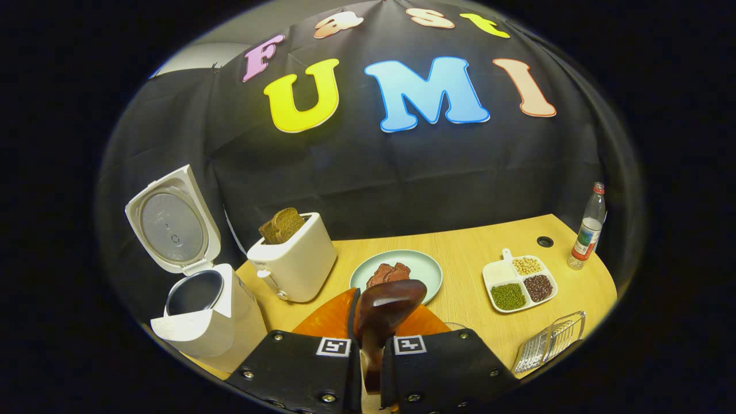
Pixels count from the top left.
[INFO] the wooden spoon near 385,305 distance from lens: 7.0 cm
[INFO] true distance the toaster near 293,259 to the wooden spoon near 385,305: 32.7 cm
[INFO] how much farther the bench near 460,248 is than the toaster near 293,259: 9.5 cm
